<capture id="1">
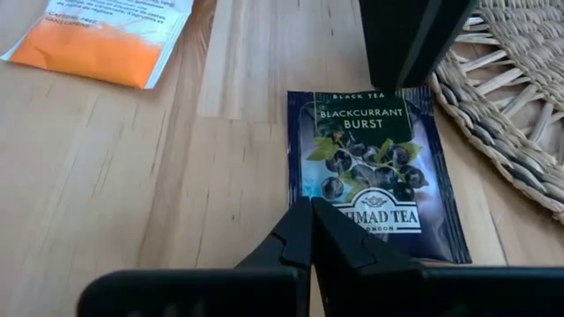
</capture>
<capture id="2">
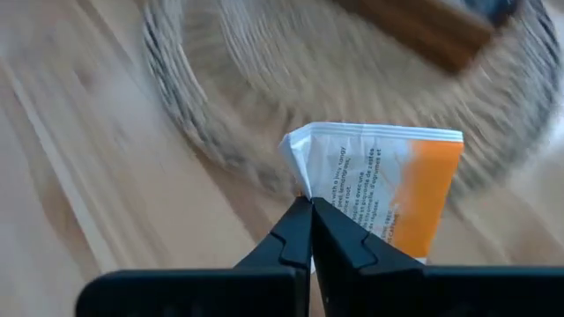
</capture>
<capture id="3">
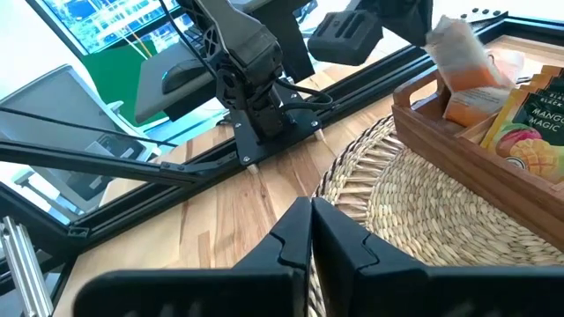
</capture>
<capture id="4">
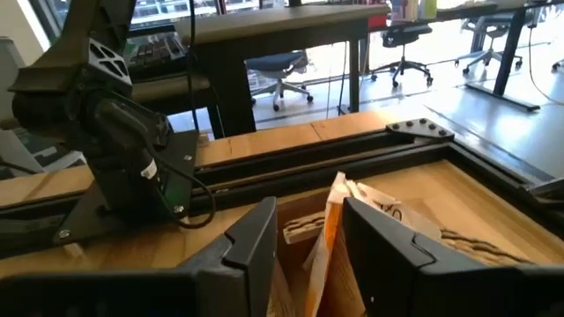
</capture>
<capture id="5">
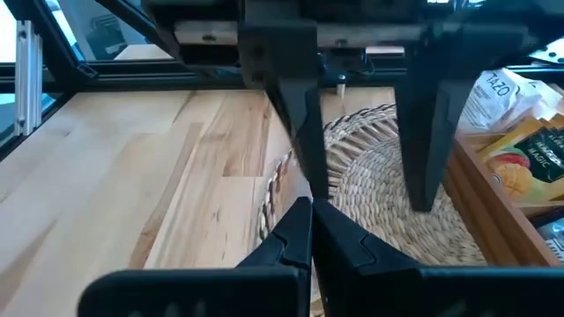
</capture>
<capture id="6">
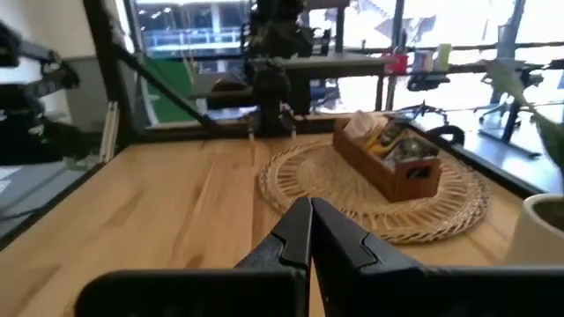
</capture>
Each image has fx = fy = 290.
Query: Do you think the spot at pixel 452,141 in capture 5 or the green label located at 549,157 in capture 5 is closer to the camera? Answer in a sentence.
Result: The spot at pixel 452,141 in capture 5 is in front.
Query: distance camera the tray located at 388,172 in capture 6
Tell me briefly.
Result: Estimated at 43.1 cm.
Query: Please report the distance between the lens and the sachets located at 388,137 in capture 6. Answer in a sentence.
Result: The depth is 50.5 cm.
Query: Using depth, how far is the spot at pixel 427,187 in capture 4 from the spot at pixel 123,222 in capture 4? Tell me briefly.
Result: Straight line: 30.7 cm.
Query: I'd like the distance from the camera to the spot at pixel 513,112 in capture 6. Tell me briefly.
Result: Maybe 276.1 cm.
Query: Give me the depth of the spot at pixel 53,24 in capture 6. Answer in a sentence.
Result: Its depth is about 253.7 cm.
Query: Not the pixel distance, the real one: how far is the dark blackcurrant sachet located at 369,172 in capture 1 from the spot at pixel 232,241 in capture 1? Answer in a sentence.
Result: I'd say 5.8 cm.
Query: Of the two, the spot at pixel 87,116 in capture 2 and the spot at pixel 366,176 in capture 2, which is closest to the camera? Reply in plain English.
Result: The spot at pixel 366,176 in capture 2, by the look of it.
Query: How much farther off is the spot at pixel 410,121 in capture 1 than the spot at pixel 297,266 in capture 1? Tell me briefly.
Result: 6.4 cm behind.
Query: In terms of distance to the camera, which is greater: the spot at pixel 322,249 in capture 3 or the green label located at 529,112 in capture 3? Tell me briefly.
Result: The green label located at 529,112 in capture 3.
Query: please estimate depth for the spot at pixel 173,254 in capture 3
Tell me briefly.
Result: Maybe 35.0 cm.
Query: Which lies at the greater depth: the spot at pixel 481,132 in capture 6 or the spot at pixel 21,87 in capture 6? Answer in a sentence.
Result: My answer is the spot at pixel 481,132 in capture 6.
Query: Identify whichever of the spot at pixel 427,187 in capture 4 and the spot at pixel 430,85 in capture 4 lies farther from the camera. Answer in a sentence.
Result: The spot at pixel 430,85 in capture 4 is deeper.
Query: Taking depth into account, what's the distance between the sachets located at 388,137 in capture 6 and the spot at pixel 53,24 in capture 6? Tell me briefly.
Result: Just about 327.1 cm.
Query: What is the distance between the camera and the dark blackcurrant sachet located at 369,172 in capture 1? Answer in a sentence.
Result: I'd say 11.3 cm.
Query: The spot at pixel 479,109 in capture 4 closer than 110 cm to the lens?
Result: no
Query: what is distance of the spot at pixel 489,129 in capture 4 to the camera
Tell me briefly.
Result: 207.8 cm, roughly.
